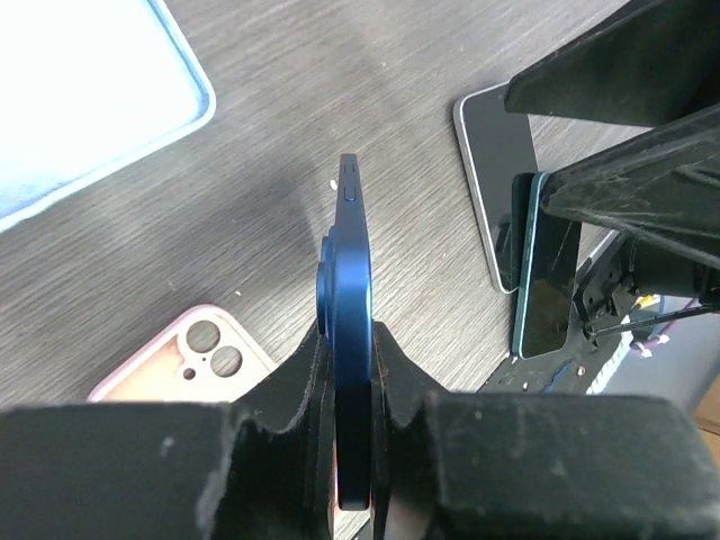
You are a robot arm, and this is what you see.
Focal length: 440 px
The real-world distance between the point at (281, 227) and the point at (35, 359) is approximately 5 in.
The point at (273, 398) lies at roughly 3 in from the camera.
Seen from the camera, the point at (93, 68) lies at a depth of 7 in.
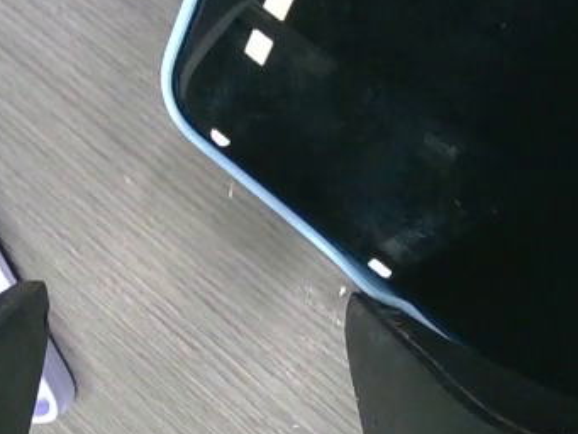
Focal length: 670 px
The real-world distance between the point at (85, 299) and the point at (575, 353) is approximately 6 in.
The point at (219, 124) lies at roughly 5 in from the camera.
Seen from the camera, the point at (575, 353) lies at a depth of 5 in.
